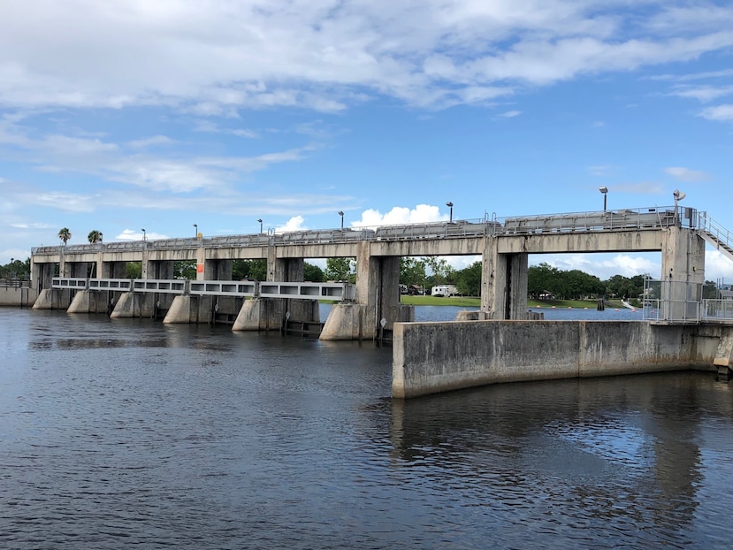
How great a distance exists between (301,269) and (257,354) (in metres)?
27.5

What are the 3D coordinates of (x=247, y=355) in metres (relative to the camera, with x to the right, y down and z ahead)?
(-8.04, 5.45, 47.19)

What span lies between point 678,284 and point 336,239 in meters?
32.7

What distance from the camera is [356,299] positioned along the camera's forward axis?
61985 mm

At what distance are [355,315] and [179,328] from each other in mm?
22685

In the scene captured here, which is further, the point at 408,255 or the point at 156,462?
the point at 408,255

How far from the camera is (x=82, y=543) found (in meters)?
13.3

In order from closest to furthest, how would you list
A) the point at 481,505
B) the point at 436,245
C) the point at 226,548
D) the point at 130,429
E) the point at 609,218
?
the point at 226,548 < the point at 481,505 < the point at 130,429 < the point at 609,218 < the point at 436,245

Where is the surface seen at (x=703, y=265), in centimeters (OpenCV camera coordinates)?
(1977, -54, 4201)

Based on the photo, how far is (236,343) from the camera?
5644 centimetres

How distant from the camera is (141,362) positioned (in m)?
41.7

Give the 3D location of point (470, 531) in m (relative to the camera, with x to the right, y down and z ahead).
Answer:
(2.15, 5.31, 14.67)

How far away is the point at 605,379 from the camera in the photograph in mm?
38499

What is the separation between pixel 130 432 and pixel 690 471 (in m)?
16.9

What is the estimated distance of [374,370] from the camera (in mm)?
40253

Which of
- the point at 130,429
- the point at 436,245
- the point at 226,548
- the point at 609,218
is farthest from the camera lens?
the point at 436,245

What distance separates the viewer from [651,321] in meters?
40.7

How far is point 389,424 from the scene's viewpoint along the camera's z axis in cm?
2485

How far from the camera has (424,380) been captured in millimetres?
30413

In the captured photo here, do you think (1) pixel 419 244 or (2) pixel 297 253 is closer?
(1) pixel 419 244

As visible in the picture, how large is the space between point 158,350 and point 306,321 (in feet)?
74.2

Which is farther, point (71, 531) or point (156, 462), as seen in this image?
point (156, 462)

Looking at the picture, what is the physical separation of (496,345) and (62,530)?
24.0 m
